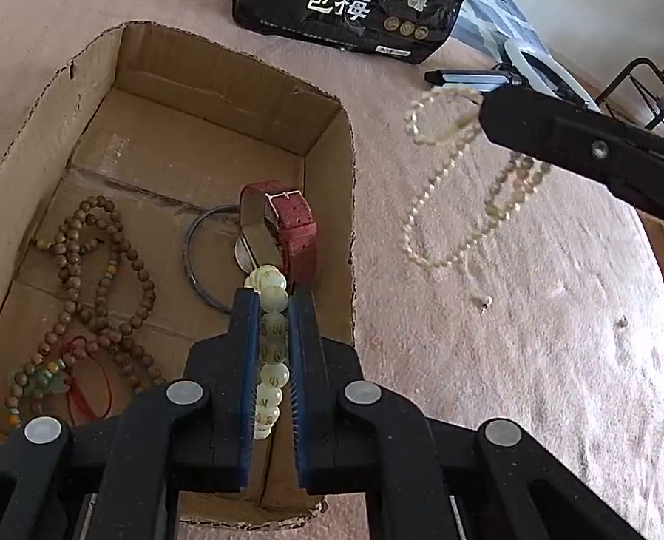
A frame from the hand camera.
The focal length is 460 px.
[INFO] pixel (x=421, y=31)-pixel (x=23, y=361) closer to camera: pixel (x=23, y=361)
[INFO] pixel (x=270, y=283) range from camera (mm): 130
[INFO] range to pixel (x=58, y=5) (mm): 288
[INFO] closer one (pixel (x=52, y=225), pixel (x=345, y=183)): pixel (x=52, y=225)
